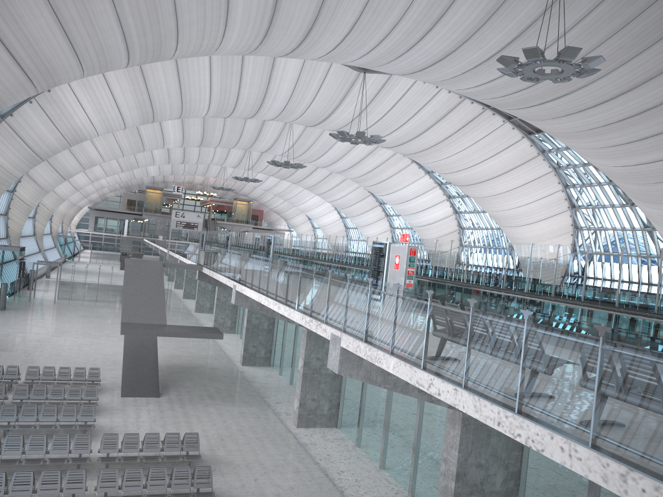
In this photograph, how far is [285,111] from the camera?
45.4m

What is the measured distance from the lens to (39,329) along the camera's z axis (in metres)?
33.6

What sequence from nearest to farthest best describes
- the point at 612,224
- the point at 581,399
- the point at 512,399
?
1. the point at 581,399
2. the point at 512,399
3. the point at 612,224

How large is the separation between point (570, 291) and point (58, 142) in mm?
36913

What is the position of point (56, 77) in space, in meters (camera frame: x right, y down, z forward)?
(-11.70, -7.29, 24.44)

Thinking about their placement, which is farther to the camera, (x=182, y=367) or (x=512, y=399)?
(x=182, y=367)

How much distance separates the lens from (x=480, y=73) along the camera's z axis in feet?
102

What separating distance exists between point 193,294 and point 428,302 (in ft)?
175

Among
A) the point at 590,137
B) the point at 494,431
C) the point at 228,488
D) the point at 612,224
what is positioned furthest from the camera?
the point at 612,224

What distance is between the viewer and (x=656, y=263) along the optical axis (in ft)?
38.0

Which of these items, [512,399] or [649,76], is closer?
[512,399]

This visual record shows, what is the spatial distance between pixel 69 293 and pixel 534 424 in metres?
45.4

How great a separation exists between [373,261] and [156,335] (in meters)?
8.51

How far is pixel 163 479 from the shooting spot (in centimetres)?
1389

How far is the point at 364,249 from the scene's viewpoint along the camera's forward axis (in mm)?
25301

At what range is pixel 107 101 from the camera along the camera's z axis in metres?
38.4

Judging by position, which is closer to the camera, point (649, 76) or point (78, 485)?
point (78, 485)

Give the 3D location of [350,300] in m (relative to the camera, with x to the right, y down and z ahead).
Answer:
(0.34, 0.92, 10.16)

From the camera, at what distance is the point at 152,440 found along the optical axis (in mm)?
15745

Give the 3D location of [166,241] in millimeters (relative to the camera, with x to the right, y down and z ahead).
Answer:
(-14352, -648, 50008)

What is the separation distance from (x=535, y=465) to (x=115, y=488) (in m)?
9.21

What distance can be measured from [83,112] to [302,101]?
1547 cm

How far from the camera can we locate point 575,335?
17.0 feet
